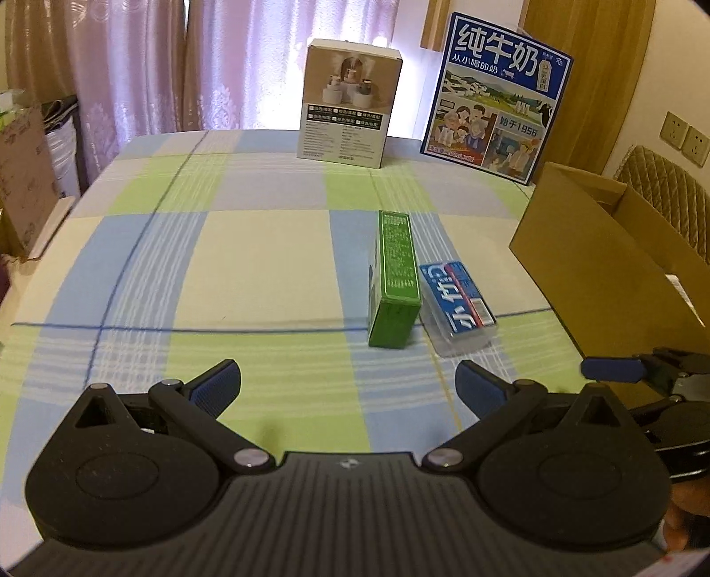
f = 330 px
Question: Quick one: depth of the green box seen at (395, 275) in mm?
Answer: 248

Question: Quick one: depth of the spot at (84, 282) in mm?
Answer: 259

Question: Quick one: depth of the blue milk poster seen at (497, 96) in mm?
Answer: 469

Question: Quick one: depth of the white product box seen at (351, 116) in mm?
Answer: 441

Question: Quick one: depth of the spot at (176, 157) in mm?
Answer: 455

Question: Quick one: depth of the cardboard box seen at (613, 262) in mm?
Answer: 239

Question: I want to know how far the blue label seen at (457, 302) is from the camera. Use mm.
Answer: 273

